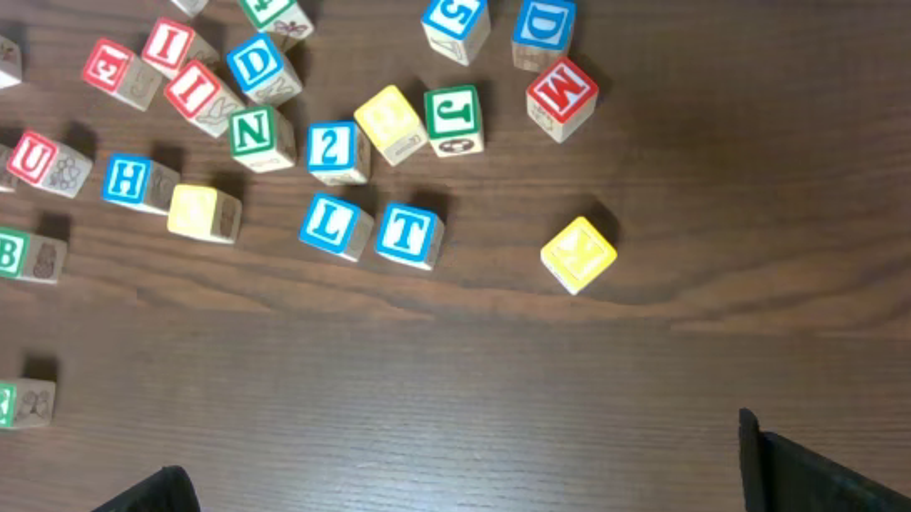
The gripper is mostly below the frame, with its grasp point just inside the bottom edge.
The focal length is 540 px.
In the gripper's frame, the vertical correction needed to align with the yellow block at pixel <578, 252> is 2.8 cm down.
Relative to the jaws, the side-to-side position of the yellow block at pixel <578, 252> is 6.6 cm to the right.
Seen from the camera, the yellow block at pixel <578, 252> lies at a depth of 29.1 cm.
